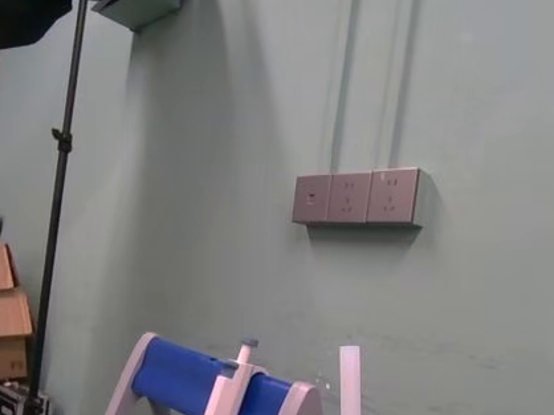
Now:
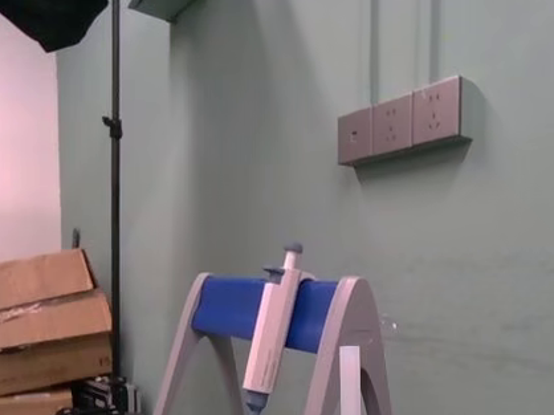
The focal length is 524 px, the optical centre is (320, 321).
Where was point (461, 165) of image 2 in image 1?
[410, 248]
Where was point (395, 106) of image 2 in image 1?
[354, 180]
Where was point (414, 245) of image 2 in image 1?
[356, 314]
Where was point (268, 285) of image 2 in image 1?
[220, 378]
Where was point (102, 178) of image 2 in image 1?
[37, 170]
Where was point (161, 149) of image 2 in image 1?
[107, 157]
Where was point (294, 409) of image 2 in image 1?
out of view
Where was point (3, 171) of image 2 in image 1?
out of view
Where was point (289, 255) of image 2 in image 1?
[244, 348]
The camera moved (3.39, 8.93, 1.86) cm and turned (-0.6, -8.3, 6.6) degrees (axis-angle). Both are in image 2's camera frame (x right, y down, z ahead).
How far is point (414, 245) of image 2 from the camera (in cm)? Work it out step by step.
Match in image 1: (356, 314)
Lens distortion: small
Corrected for the turn = (356, 314) rotated by (0.6, 8.3, -6.6) degrees = (432, 300)
Disparity in y = 300 - 245 = 55 px
Pixels from centre = 300 - 321 = -21 px
Depth = (focal length × move down - pixels from centre × move ahead) / disparity = (524 × 8.93 - (-21) × 1.86) / 55 = (4679.32 - (-39.06)) / 55 = 4718.38 / 55 = 85.8 cm
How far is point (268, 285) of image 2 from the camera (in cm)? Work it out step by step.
Match in image 1: (220, 378)
Lens distortion: small
Corrected for the turn = (220, 378) rotated by (0.6, 8.3, -6.6) degrees = (304, 378)
Disparity in y = 378 - 285 = 93 px
Pixels from centre = 378 - 321 = 57 px
Depth = (focal length × move down - pixels from centre × move ahead) / disparity = (524 × 8.93 - 57 × 1.86) / 93 = (4679.32 - 106.02) / 93 = 4573.3 / 93 = 49.2 cm
